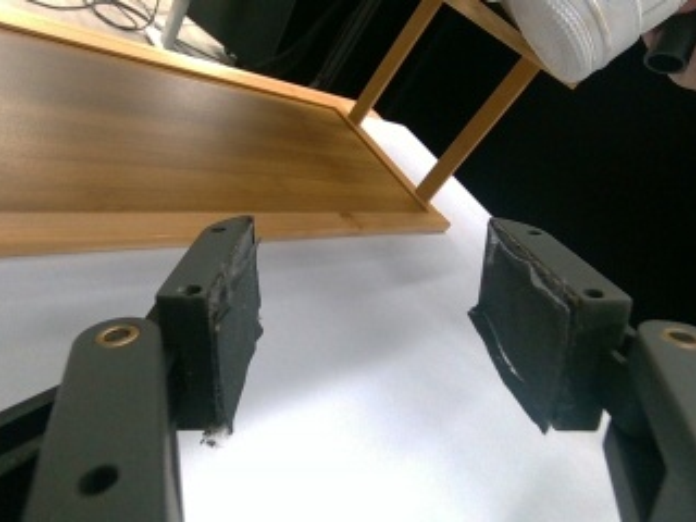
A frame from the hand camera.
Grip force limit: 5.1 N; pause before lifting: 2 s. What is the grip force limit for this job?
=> 5.1 N
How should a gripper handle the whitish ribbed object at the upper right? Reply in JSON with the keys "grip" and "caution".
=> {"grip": "close the jaws gently around its sides", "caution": "avoid squeezing hard, and keep clear of the wooden bars beside it"}
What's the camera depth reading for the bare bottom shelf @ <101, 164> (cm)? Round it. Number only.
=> 28
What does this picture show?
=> Two dark gripper jaws are open above a white surface, with a wooden rack or shelf behind them and a whitish ribbed object at the upper right.
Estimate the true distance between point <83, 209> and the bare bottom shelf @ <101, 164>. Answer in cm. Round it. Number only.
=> 5
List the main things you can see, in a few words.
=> Gripper jaws, wooden rack, white surface, whitish ribbed object, cables
